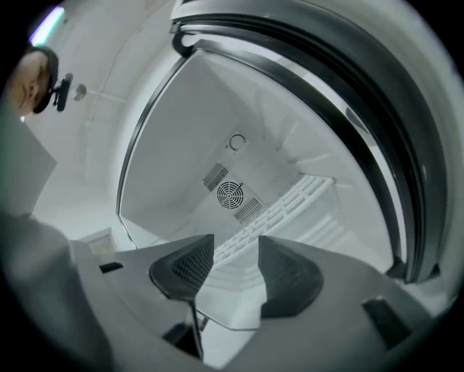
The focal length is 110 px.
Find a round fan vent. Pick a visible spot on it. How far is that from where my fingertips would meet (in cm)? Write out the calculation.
Where the fingertips would meet: pixel (227, 235), depth: about 10.7 cm
Round fan vent: pixel (229, 192), depth: about 32.4 cm
Ahead = object depth - fingertip depth = 32.4 - 10.7 = 21.7 cm
Right of the fingertips: about -0.7 cm
Down from the fingertips: about -2.9 cm
Distance = sqrt(ahead^2 + right^2 + down^2) = sqrt(21.7^2 + (-0.7)^2 + (-2.9)^2) = 21.9 cm
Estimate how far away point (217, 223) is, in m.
0.36
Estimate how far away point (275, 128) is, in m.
0.13
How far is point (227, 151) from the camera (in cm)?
31.1
